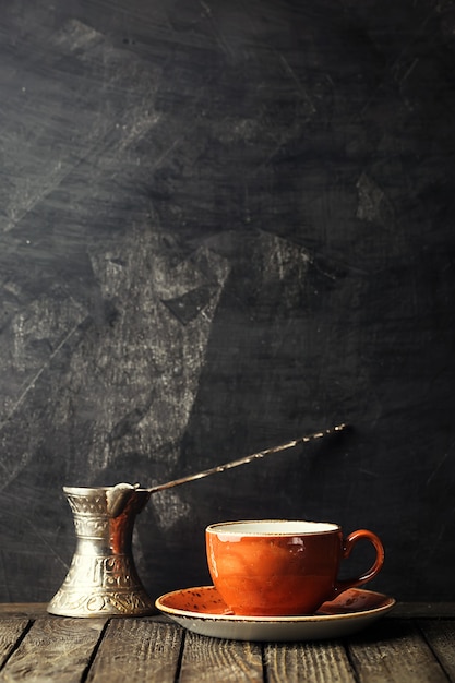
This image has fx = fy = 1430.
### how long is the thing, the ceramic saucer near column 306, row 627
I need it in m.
about 0.146m

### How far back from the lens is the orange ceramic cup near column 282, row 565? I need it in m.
about 0.922m

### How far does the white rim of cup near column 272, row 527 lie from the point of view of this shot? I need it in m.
about 0.993m

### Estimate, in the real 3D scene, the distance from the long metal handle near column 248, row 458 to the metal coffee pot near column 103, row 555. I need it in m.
about 0.129m

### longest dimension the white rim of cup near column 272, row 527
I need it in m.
about 0.093m

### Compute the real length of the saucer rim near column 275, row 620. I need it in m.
about 0.152m

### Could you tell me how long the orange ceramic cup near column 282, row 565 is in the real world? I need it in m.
about 0.112m

